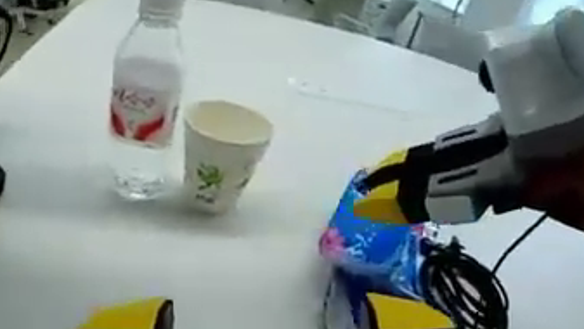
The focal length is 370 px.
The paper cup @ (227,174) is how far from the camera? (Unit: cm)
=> 28.4 cm
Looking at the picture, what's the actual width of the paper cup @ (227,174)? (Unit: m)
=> 0.058 m
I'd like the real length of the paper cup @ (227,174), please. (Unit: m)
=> 0.093 m
